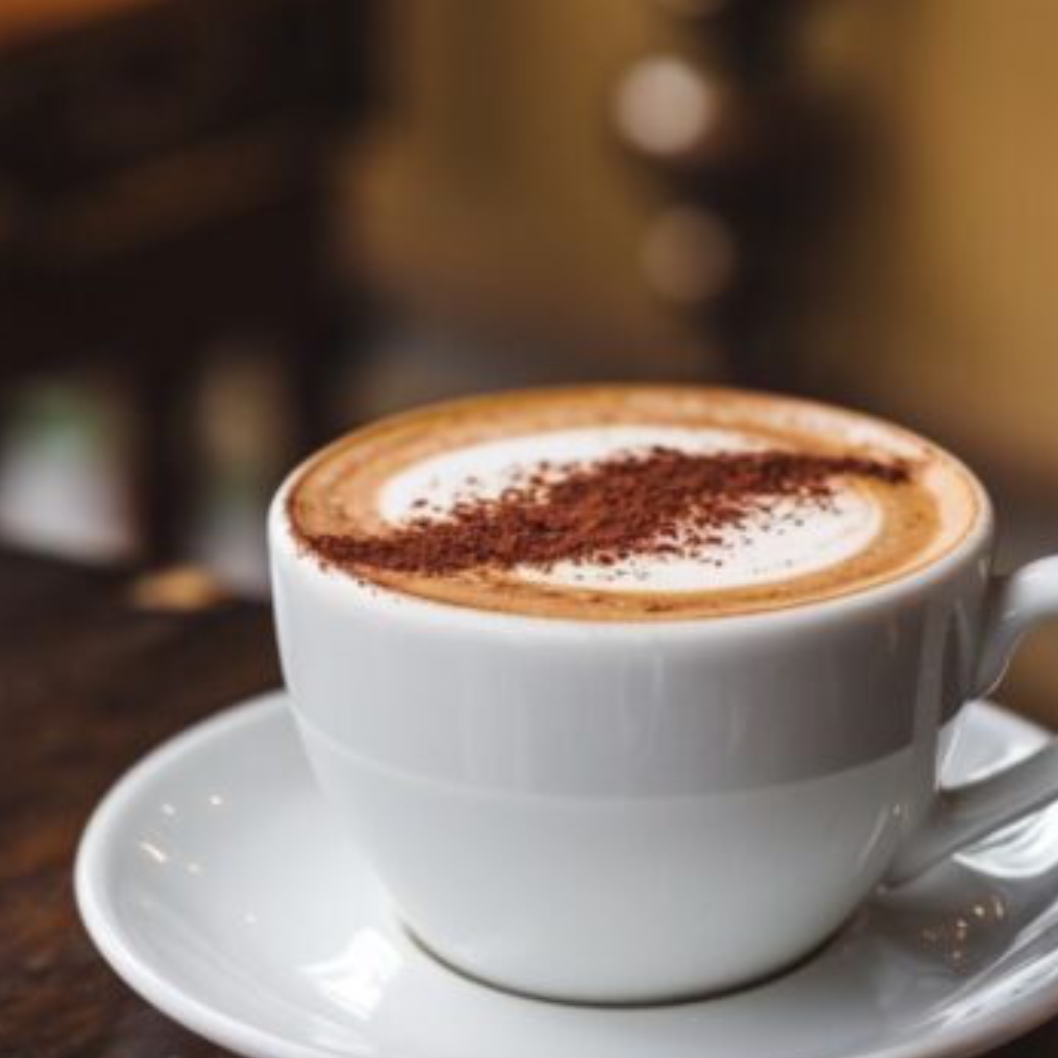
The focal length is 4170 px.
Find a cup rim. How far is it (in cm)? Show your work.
Position in the image: (622, 628)
Edge pixels: (273, 561), (989, 548)
Apparent size = √((989 − 273)² + (561 − 548)²) = 716 px
Real size ≈ 9.6 cm
Distance = focal length × real size ÷ apparent size = 4170 × 9.6 ÷ 716 = 55.9 cm
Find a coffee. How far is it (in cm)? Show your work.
Position in the image: (631, 506)
Edge pixels: (288, 506), (980, 499)
Apparent size = √((980 − 288)² + (506 − 499)²) = 692 px
Real size ≈ 9.8 cm
Distance = focal length × real size ÷ apparent size = 4170 × 9.8 ÷ 692 = 59.1 cm
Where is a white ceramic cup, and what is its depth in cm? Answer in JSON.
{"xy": [680, 759], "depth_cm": 55.1}
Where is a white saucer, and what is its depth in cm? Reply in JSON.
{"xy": [481, 1053], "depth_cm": 56.1}
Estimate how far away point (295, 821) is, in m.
0.625
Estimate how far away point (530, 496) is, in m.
0.594
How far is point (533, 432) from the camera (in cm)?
62.3
